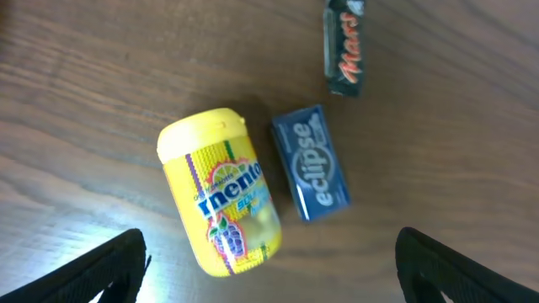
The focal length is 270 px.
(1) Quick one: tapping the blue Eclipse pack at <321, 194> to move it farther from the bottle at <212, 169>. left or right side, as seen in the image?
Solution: Left.
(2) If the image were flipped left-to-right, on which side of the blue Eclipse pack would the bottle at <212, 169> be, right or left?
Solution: Right.
